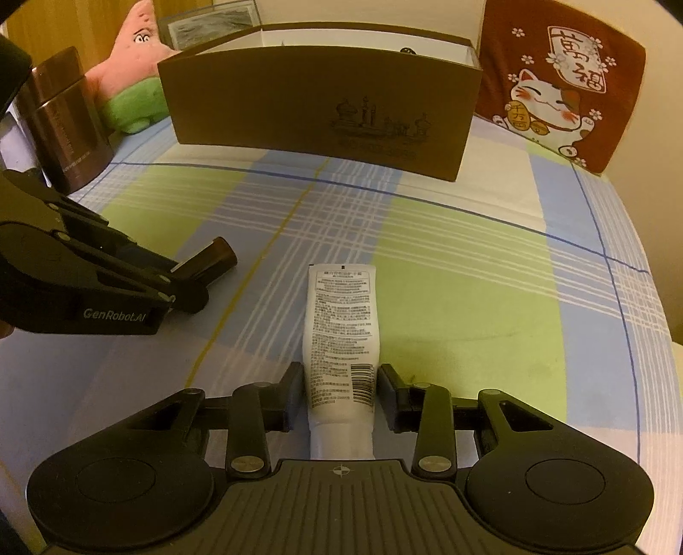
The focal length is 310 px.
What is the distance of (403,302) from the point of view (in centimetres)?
20.1

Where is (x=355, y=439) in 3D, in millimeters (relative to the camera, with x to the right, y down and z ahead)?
(6, 58, 119)

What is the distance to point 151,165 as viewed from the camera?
31.8cm

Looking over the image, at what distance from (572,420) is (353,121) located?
0.29 meters

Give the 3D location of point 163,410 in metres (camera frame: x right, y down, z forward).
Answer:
(-0.050, 0.032, 0.075)

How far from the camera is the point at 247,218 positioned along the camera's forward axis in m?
0.25

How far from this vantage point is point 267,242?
23.4cm

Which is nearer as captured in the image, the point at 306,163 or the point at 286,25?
the point at 306,163

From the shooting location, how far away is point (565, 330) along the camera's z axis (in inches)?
7.34

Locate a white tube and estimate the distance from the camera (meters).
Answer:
(342,324), 0.162 meters

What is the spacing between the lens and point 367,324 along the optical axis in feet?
0.54

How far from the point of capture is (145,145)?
353 millimetres

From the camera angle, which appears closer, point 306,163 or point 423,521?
point 423,521

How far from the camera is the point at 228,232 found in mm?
241

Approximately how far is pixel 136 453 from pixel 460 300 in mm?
197

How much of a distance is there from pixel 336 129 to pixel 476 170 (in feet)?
0.50

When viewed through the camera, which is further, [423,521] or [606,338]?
[606,338]

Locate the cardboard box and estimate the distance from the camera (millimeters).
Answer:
(316, 106), 260 millimeters
